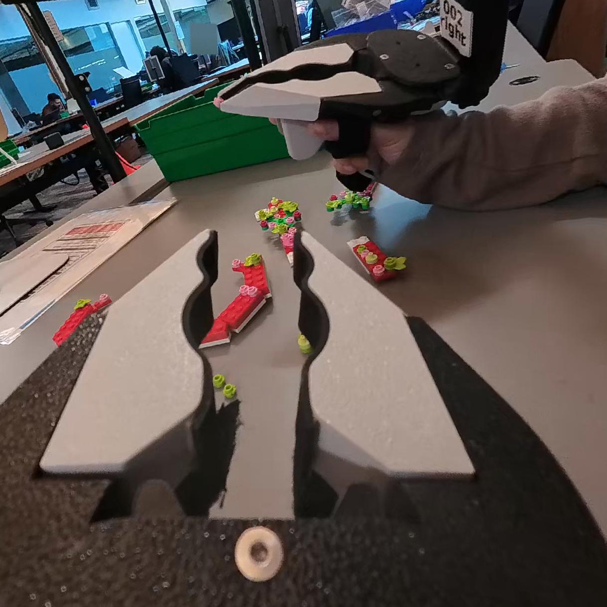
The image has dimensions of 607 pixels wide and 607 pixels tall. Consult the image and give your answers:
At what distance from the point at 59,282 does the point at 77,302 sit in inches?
4.08

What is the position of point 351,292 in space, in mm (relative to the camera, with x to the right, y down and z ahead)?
(11, -4, 105)

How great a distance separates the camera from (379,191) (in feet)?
1.300

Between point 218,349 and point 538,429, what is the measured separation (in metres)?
0.172

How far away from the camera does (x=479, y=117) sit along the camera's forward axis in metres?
0.295

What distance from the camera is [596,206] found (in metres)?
0.291

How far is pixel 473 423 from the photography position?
7.6 centimetres

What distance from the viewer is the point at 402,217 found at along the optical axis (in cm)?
34.3

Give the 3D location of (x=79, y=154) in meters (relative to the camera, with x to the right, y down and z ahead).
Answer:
(-1.194, -0.797, 1.945)

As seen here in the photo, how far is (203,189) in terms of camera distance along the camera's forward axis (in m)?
0.559

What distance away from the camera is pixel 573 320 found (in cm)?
21.7

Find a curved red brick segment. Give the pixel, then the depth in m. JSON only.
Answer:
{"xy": [237, 309], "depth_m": 0.267}

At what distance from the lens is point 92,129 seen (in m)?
0.710

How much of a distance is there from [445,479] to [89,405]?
0.061 m

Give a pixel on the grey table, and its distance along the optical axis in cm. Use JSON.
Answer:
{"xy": [552, 340], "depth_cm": 21.0}

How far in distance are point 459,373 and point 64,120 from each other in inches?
193.37
